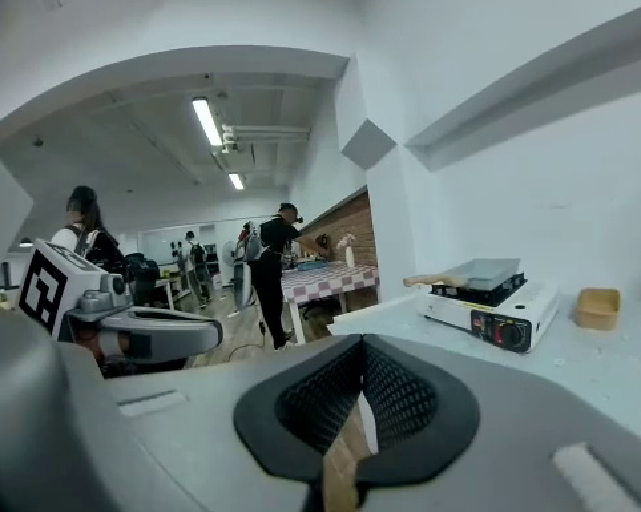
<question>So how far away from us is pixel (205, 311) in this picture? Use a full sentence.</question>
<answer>The depth of pixel (205, 311) is 3.81 m.</answer>
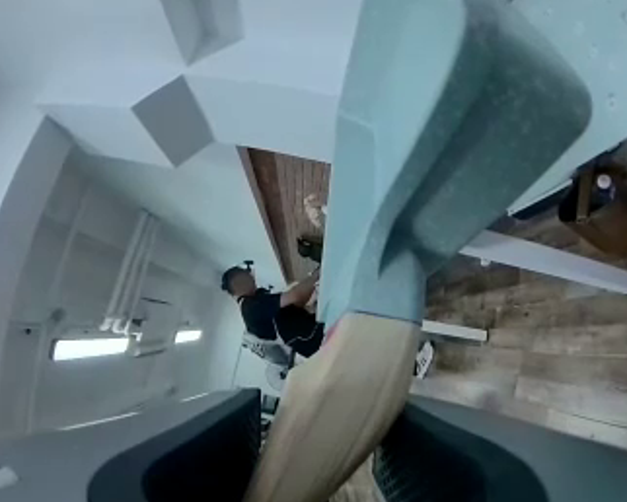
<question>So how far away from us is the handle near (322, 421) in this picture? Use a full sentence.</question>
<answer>The depth of the handle near (322, 421) is 0.08 m.</answer>
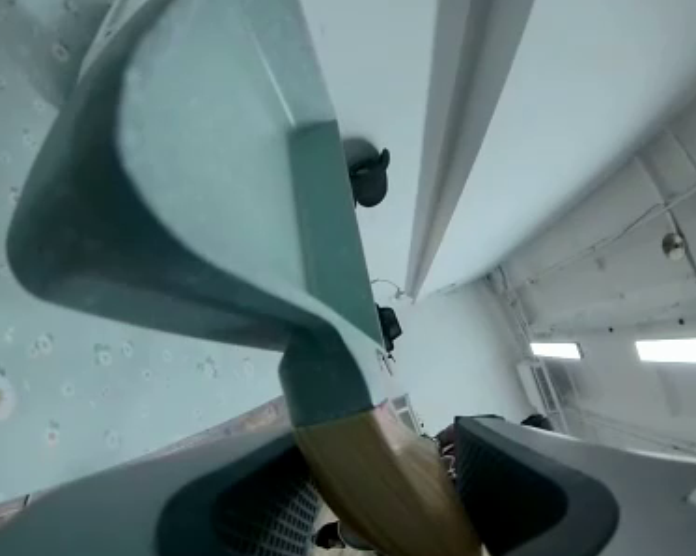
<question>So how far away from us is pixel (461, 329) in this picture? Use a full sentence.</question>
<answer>The depth of pixel (461, 329) is 4.44 m.</answer>
